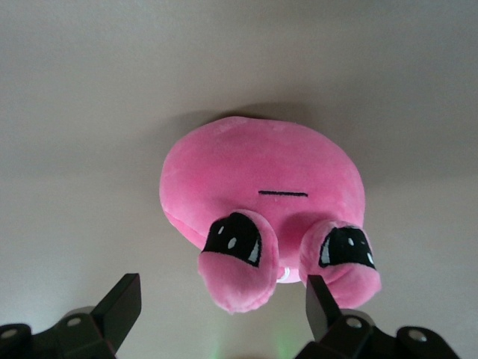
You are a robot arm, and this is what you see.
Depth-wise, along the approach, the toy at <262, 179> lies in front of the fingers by 0.05 meters.
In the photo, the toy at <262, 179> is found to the right of the gripper.
